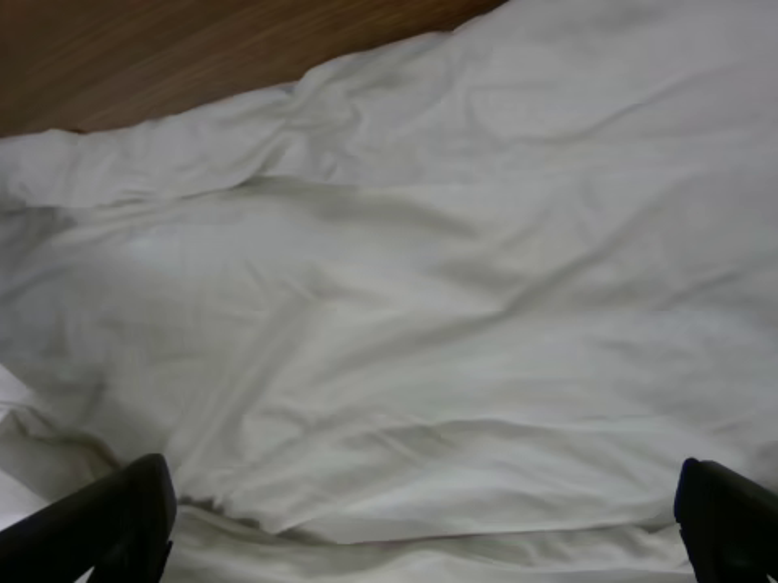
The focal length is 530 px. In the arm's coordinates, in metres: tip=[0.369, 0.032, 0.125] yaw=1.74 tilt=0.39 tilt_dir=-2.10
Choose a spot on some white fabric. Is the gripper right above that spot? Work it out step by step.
White fabric: pixel (550, 261)
Going straight down, the gripper lands at: (533, 317)
Gap right in the picture ≈ 0.006 m
Gap up in the picture ≈ 0.023 m
Picture right, in the arm's axes = (cos(yaw), sin(yaw)) = (cos(1.74), sin(1.74)) = (-0.168, 0.986)
Picture up, in the arm's axes = (-sin(yaw), cos(yaw)) = (-0.986, -0.168)
Move = gap right × picture right + gap up × picture up = 0.006 × (-0.168, 0.986) + 0.023 × (-0.986, -0.168) = (-0.024, 0.002) m
Goal = tip + move = (0.369, 0.032) + (-0.024, 0.002) = (0.345, 0.034) m
Distance to move = √((-0.024)² + 0.002²) = 0.024 m
Lined up (within 0.02 m)? 0.024 ≥ 0.02, so no
